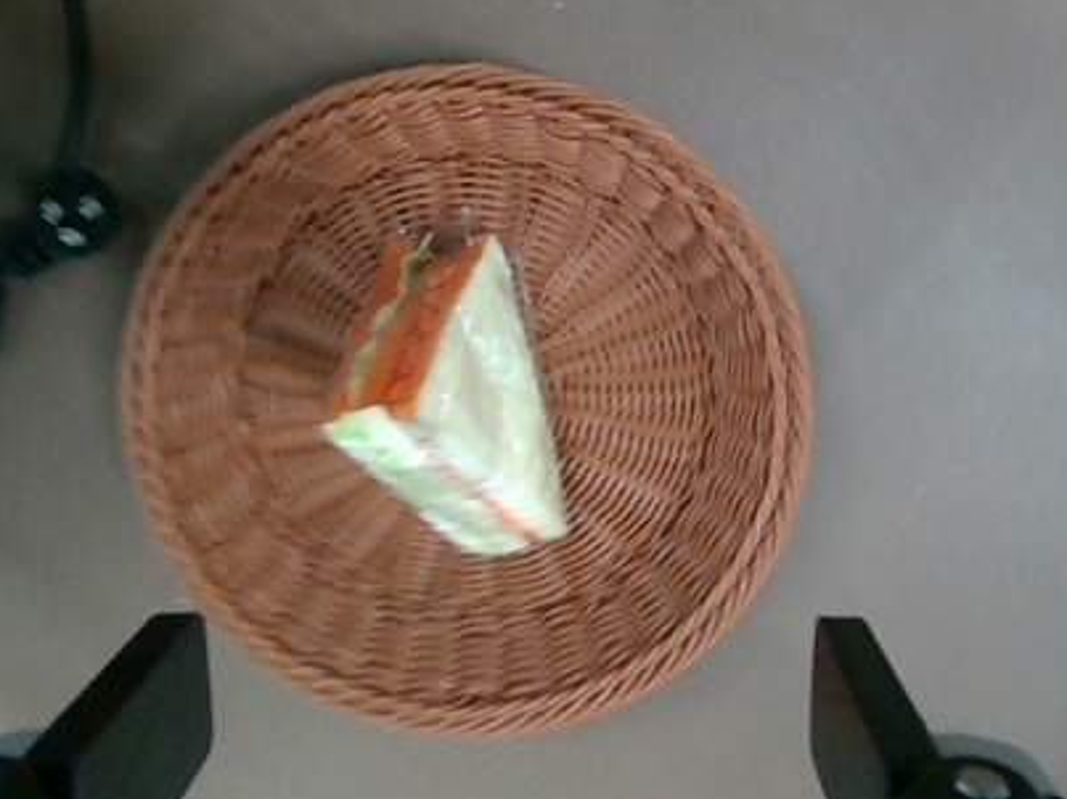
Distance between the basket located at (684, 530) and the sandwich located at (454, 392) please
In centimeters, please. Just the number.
15.8

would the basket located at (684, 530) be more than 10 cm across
yep

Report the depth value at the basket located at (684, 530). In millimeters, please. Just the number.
479

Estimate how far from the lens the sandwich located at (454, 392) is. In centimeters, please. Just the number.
37.4

